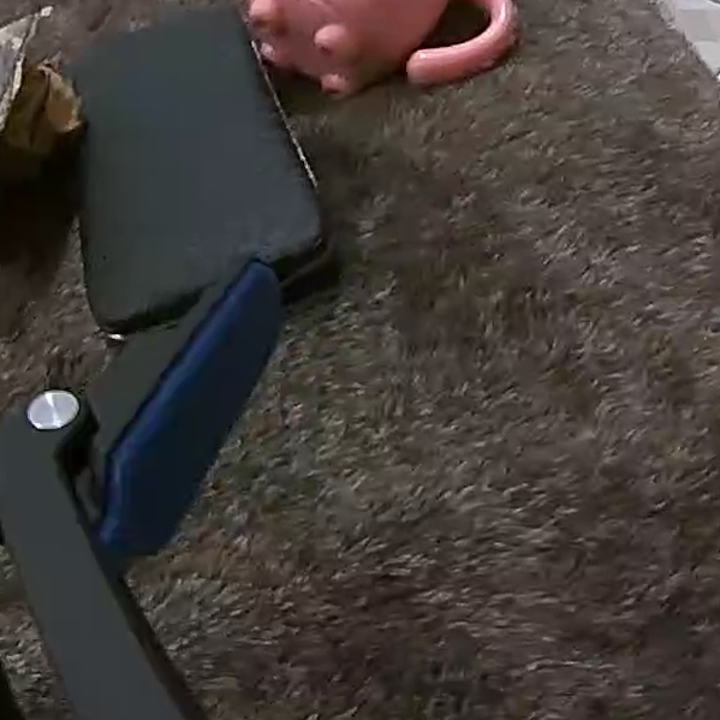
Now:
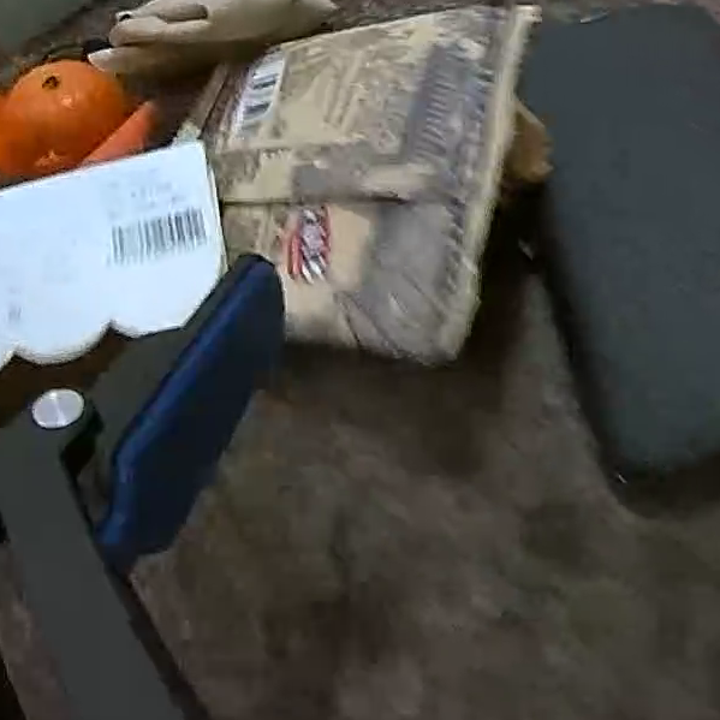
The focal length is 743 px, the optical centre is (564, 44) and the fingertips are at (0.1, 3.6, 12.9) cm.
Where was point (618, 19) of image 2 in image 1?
[171, 23]
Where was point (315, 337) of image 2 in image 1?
out of view
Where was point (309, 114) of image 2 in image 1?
out of view
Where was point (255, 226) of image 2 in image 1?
out of view
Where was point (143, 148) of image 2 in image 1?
out of view
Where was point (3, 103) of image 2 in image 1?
out of view
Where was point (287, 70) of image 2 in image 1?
out of view
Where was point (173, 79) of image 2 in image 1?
out of view
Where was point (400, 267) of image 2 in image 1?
out of view
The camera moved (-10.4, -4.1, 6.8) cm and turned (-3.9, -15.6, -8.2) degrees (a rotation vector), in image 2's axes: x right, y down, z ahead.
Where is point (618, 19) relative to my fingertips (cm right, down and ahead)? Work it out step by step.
In image 1: (171, 23)
Lens distortion: too large to triangulate
Estimated depth ≈ 25.0 cm
Right of the camera = (x - centre x) * depth / focal length = (618 - 564) * 25.0 / 743 = 1.8 cm
Down from the camera = (y - centre y) * depth / focal length = (19 - 44) * 25.0 / 743 = -0.8 cm
Offset = (right, down, depth) - fingertips = (1.8, -0.8, 25.0) - (0.1, 3.6, 12.9) = (1.7, -4.4, 12.1) cm
Would the fingertips close on that exact spot? no
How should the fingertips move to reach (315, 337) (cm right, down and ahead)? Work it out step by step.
In image 1: out of view, so can't triangulate
Estimated depth ≈ 14.8 cm
Right of the camera ≈ -5.5 cm
Down from the camera ≈ 6.4 cm
Offset = (right, down, depth) - fingertips = (-5.5, 6.4, 14.8) - (0.1, 3.6, 12.9) = (-5.6, 2.8, 1.9) cm
Would the fingertips close on that exact spot? no
